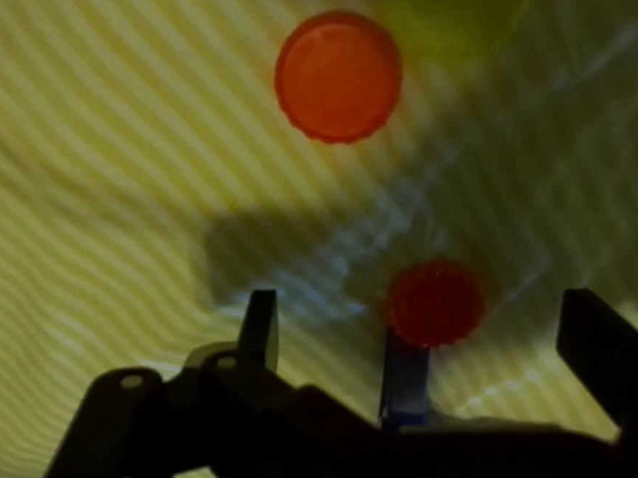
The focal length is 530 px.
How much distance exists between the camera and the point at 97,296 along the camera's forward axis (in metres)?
0.184

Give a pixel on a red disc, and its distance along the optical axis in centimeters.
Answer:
(437,304), 17.1 centimeters

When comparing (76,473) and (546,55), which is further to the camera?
(546,55)

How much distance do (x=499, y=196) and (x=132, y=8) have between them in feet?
0.356

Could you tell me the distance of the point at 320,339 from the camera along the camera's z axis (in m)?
0.188

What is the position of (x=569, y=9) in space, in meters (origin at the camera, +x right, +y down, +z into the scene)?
(0.057, -0.053, 0.122)

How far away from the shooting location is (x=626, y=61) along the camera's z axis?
127mm

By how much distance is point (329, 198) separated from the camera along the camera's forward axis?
0.157 metres

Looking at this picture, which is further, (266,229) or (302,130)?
(266,229)

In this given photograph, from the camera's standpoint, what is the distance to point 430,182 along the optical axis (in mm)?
151

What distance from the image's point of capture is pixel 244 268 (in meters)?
0.173

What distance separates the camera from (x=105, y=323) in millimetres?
191

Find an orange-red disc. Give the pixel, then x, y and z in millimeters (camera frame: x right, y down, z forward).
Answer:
(337,76), at (5, -41, 134)

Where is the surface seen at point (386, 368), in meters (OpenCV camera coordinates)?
(0.024, 0.046, 0.190)

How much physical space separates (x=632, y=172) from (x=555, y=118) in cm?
2.7

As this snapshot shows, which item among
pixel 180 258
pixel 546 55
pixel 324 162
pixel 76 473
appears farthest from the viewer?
pixel 180 258

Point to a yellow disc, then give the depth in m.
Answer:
(459, 11), 0.123 m

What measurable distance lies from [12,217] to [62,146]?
3.3cm

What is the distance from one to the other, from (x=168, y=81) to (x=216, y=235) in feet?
0.159

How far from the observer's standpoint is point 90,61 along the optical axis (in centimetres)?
14.1
